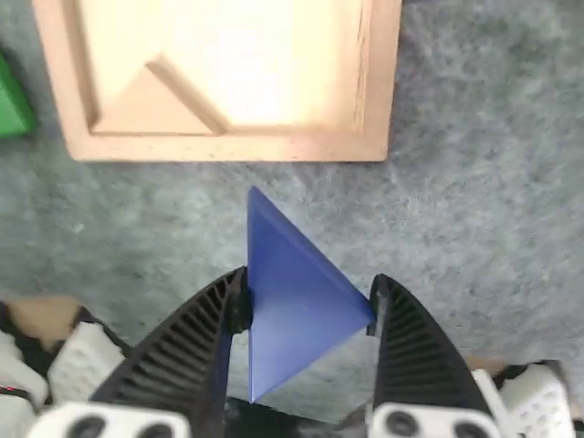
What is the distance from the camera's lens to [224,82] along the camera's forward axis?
6.13 inches

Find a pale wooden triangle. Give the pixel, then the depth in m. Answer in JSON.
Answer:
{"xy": [151, 105], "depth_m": 0.155}

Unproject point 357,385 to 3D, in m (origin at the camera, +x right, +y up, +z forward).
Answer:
(0.031, -0.092, 0.228)

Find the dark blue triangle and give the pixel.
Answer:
[292, 300]

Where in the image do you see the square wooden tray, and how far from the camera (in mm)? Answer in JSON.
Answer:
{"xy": [228, 146], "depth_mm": 161}

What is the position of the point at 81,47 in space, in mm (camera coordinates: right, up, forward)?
(-80, 63, 151)

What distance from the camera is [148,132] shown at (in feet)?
0.524

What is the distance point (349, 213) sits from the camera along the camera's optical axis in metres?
0.182

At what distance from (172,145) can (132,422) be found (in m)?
0.111

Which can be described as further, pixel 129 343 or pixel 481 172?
pixel 129 343

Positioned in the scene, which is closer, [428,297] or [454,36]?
[454,36]

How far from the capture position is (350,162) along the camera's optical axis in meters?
0.172

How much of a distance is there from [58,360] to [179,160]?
12.9 cm

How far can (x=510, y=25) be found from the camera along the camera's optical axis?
0.484 feet

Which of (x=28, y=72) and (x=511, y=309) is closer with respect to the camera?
(x=28, y=72)

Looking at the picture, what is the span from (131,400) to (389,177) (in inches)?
5.07

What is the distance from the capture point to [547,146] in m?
0.168

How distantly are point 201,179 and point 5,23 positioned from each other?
0.092m

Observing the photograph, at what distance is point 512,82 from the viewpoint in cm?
15.7

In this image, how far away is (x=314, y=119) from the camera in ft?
0.536
